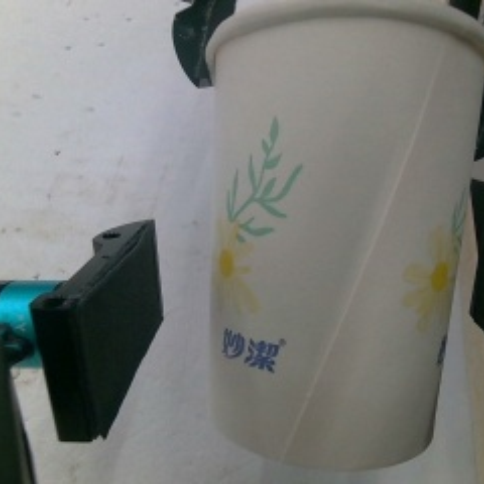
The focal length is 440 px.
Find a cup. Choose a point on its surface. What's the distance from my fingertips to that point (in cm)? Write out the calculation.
Where the fingertips would meet: pixel (319, 265), depth ≈ 11.2 cm
Cup: pixel (335, 251), depth ≈ 7.3 cm
Ahead = object depth − fingertip depth = 7.3 − 11.2 = -3.9 cm
Right of the fingertips ≈ -0.1 cm
Down from the fingertips ≈ -0.5 cm
Straight-line distance = √(ahead² + right² + down²) = √((-3.9)² + (-0.1)² + (-0.5)²) = 3.9 cm
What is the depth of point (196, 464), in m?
0.151
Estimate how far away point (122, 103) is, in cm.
23.7
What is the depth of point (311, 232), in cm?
7.4
